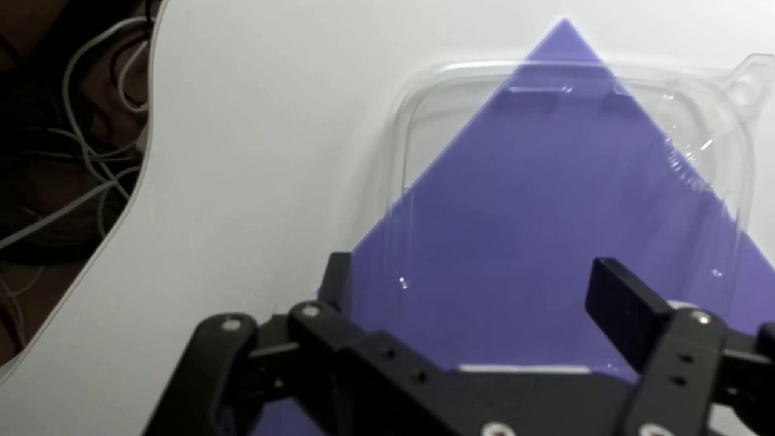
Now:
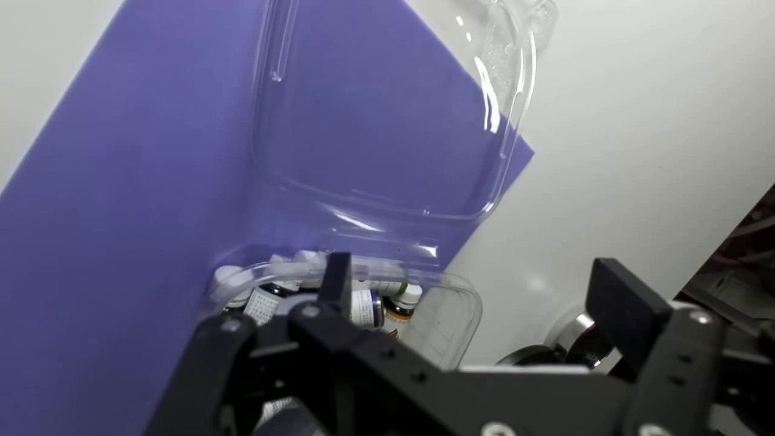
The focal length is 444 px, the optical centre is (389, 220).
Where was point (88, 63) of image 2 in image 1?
[379, 223]
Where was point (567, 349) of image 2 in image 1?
out of view
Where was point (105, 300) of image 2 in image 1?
hidden
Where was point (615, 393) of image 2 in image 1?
on the gripper
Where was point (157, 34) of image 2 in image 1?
[440, 199]
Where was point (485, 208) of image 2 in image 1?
hidden
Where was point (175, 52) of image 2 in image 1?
[451, 213]
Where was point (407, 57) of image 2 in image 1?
[673, 214]
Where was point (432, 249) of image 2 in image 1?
hidden
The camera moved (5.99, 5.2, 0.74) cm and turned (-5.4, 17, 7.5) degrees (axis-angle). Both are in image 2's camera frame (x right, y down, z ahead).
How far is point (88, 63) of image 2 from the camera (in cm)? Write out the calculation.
Match in image 1: (379, 223)
Lens distortion: small
Corrected for the turn = (379, 223) rotated by (5.4, -17, -7.5) degrees = (240, 190)
Parallax in x = 240 - 88 = 152 px
Pixels from centre = 240 - 389 = -149 px
Depth = (focal length · move right - pixels from centre · move ahead) / parallax = (444 · 5.99 - (-149) · 0.74) / 152 = (2659.56 - (-110.26)) / 152 = 2769.82 / 152 = 18.2 cm
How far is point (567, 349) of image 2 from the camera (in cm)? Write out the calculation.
Match in image 1: out of view, so can't triangulate
Estimated depth ≈ 47.1 cm
